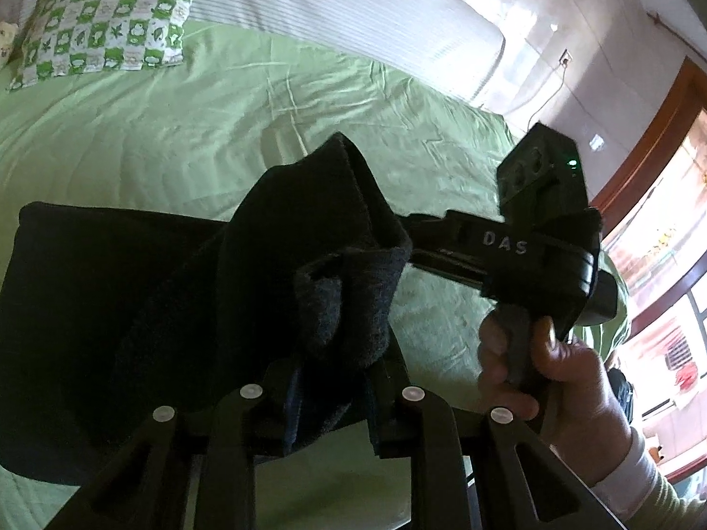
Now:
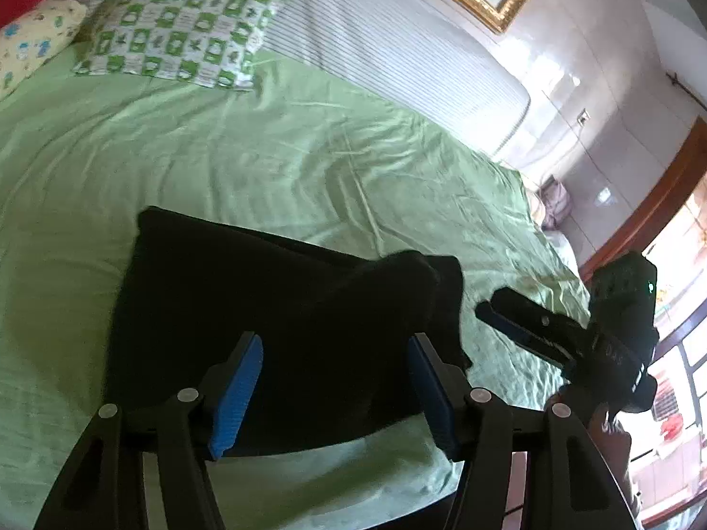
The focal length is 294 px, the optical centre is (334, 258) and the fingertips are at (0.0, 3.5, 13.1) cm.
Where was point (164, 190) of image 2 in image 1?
[73, 184]
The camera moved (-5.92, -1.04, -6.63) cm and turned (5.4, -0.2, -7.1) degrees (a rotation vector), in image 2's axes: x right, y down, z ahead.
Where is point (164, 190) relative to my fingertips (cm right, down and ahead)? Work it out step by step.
Same point in image 1: (73, 184)
Lens distortion: too large to triangulate
Estimated depth ≈ 25.9 cm
Right of the camera ≈ -17.4 cm
Down from the camera ≈ -7.0 cm
Offset = (right, down, depth) − fingertips = (-17.4, -7.0, 25.9) − (0.0, 3.5, 13.1) = (-17.4, -10.5, 12.8) cm
Between the fingers? no
